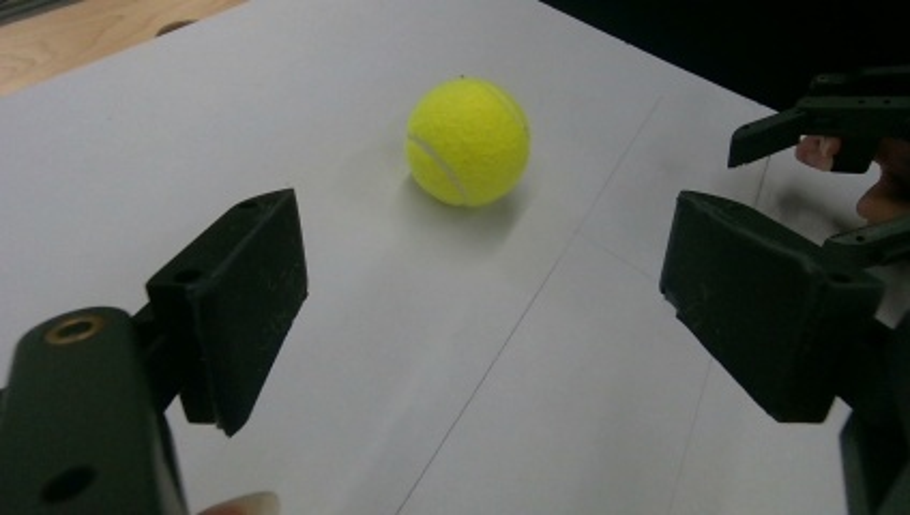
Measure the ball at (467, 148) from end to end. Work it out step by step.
True size ≈ 6.4 cm
Edge pixels: (467, 78), (467, 207)
Apparent size = 207 - 78 = 129 px
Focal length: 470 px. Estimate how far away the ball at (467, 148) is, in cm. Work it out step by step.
Distance from the camera = focal length × true size / apparent size = 470 × 6.4 / 129 = 23.3 cm
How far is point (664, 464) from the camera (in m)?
0.199
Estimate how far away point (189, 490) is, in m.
0.161
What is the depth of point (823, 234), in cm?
31.4
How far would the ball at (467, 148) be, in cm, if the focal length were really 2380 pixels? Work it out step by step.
Distance from the camera = focal length × true size / apparent size = 2380 × 6.4 / 129 = 118.1 cm
